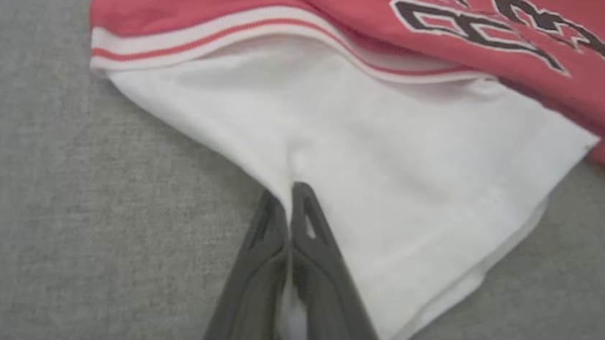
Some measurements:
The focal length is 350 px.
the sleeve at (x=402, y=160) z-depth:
12.1 centimeters
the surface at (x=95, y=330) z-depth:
8.0 centimeters
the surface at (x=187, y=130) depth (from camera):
10.9 centimeters
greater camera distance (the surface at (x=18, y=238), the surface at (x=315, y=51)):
the surface at (x=315, y=51)
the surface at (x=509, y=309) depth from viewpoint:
11.1 centimeters
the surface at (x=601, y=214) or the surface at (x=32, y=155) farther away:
the surface at (x=601, y=214)
